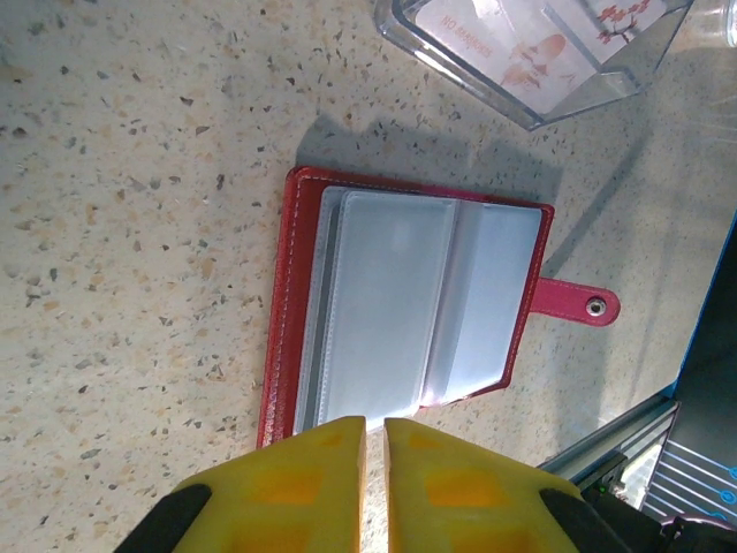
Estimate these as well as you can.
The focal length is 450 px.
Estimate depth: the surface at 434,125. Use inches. 6.7 inches
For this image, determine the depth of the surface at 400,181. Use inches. 6.5 inches
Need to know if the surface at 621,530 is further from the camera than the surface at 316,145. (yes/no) Yes
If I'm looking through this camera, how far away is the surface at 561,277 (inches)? 11.0 inches
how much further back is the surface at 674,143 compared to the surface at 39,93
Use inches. 9.8 inches
